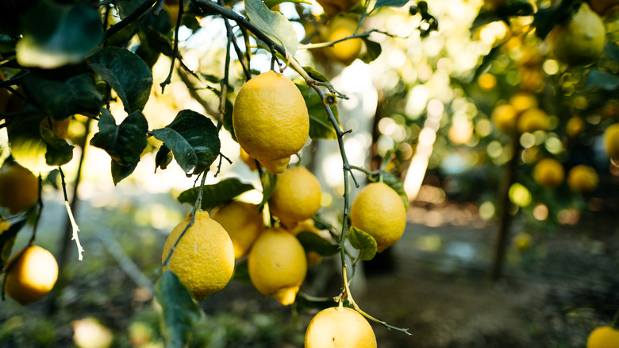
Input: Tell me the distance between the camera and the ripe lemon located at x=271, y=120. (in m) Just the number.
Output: 0.37
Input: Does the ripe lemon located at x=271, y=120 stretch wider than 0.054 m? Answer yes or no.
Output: Yes.
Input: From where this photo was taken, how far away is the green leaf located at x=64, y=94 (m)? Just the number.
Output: 0.31
